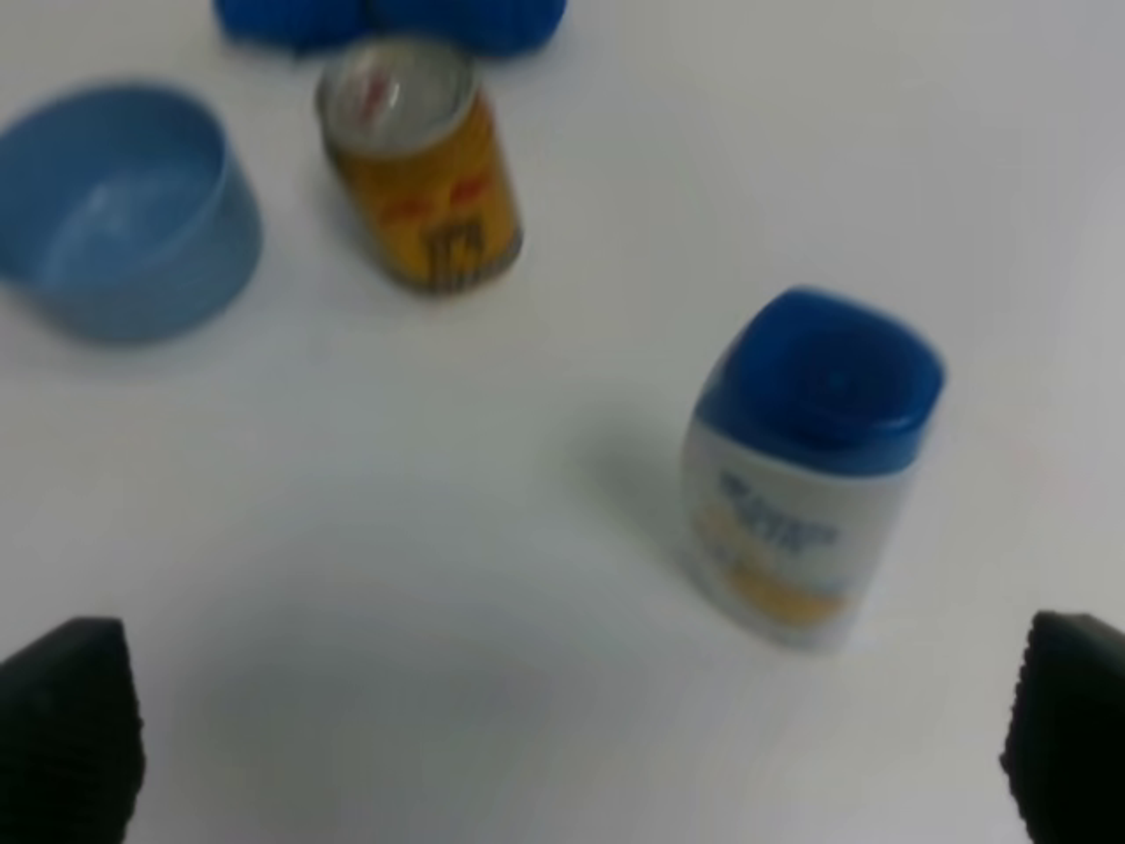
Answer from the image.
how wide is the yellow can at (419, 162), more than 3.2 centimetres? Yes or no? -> yes
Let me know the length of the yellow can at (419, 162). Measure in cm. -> 10.0
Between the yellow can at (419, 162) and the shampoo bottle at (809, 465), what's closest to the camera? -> shampoo bottle
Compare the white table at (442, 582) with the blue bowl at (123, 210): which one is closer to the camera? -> white table
